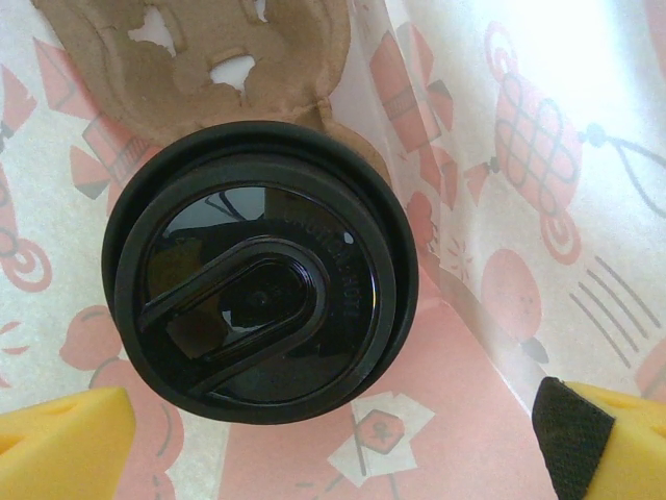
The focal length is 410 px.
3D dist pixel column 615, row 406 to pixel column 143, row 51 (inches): 9.0
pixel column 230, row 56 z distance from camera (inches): 7.9
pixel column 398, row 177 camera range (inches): 9.1
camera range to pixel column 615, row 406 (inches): 3.0
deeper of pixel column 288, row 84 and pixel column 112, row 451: pixel column 288, row 84
